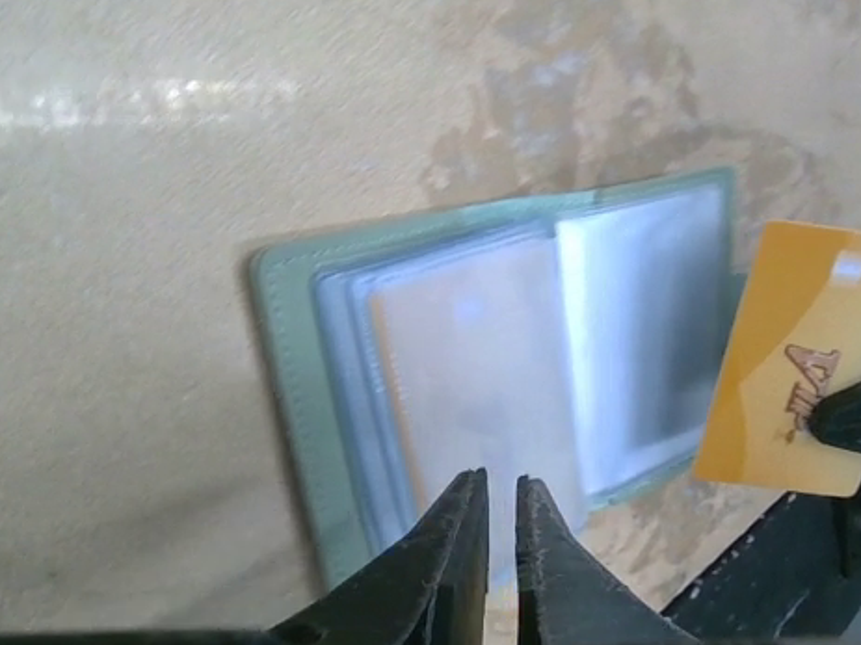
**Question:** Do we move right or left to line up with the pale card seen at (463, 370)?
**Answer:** Left

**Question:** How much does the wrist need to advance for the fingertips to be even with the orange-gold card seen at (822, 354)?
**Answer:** 6.2 cm

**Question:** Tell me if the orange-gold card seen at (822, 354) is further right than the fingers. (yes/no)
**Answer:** Yes

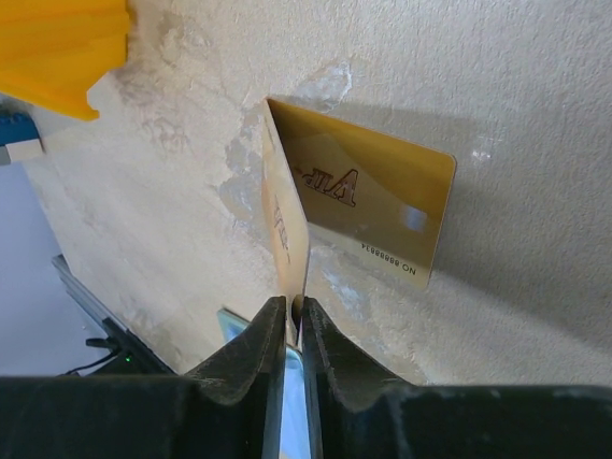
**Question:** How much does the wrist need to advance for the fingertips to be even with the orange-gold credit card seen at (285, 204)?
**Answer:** 2.9 cm

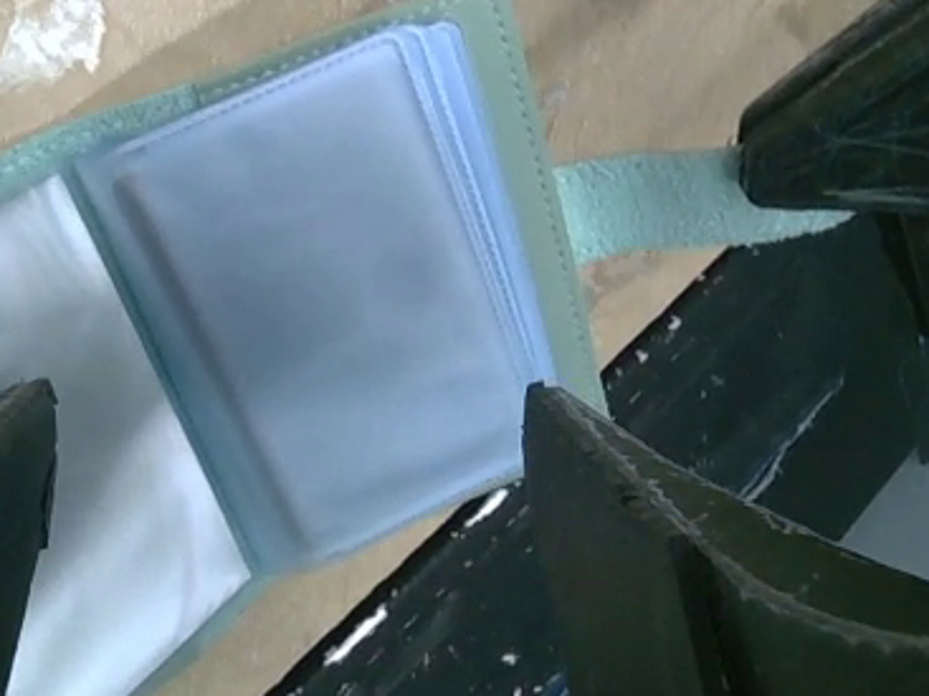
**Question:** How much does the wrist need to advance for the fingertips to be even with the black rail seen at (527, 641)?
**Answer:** 1.0 cm

